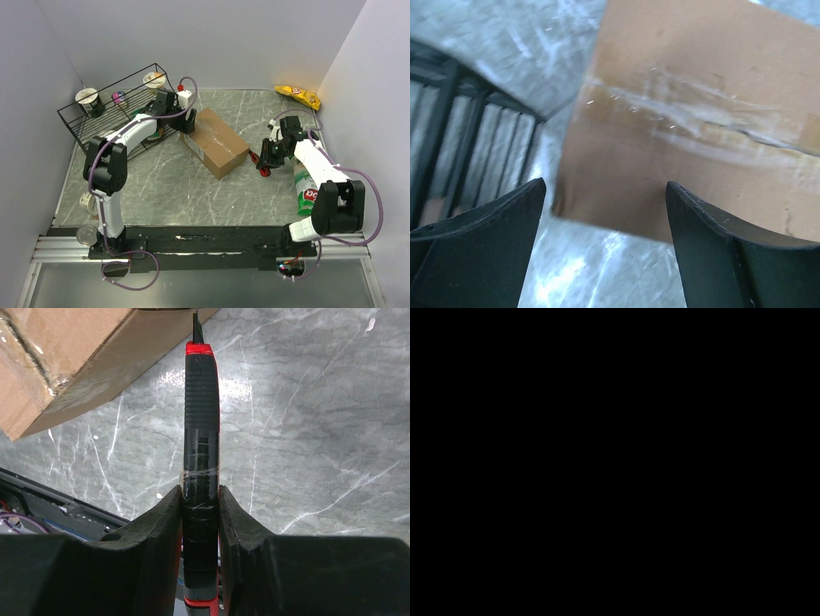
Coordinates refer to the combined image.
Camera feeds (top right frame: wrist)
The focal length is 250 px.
Operator: what depth is pixel (751, 140) at
A rough figure will do.
Robot: About 18 centimeters.
Operator: depth from camera for pixel (671, 284)
A rough figure will do.
Robot: About 27 centimeters.
Operator: Estimate the distance between the camera and pixel (715, 253). A rough figure will do.
Robot: About 8 centimeters.
Operator: does pixel (555, 64) sit further than 59 centimeters away from the lens
Robot: No.
Operator: Estimate how far pixel (580, 173) lies from pixel (555, 64) in the physical scene. A rough figure will do.
Robot: About 14 centimeters.
Operator: Let me know the depth of pixel (483, 188). A rough figure will do.
Robot: About 24 centimeters.
